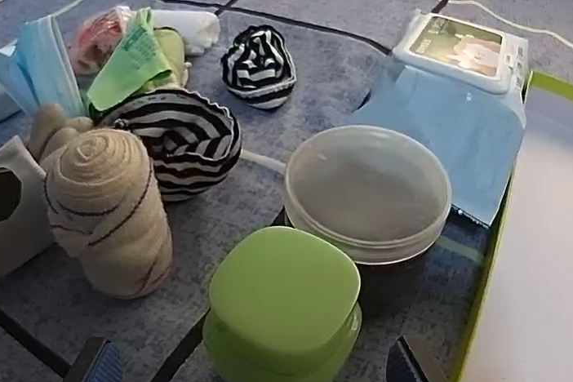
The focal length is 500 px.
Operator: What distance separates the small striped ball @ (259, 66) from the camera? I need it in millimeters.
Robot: 334
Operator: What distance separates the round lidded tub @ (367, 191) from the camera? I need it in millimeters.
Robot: 200
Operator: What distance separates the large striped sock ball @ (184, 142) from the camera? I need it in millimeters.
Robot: 257
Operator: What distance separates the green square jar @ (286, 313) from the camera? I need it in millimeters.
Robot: 161
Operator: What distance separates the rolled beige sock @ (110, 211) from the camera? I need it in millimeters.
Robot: 187
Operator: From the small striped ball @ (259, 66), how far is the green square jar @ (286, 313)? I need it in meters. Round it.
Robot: 0.22
